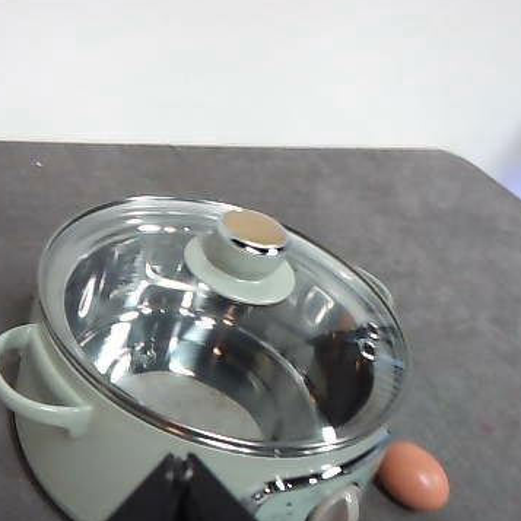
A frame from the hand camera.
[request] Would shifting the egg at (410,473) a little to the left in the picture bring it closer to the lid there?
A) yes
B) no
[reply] A
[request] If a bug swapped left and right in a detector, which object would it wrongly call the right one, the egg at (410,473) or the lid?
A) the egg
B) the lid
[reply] B
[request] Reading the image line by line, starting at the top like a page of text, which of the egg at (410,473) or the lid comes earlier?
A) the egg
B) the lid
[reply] B
